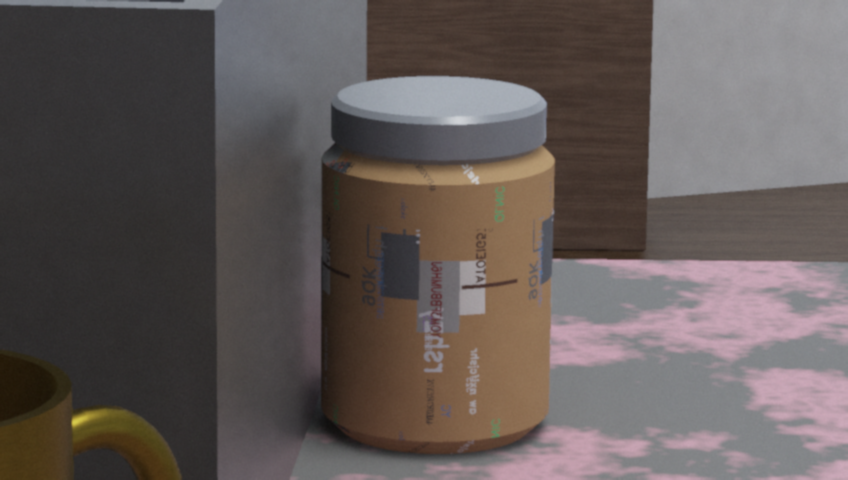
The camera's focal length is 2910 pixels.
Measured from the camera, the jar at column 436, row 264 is 88.7 centimeters away.
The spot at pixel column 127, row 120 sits 70.2 centimeters from the camera.
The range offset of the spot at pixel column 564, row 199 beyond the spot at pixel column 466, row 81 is 293.7 centimeters.
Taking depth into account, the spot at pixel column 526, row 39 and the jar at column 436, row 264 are 294.6 centimeters apart.
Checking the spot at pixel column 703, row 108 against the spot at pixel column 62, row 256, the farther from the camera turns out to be the spot at pixel column 703, row 108.
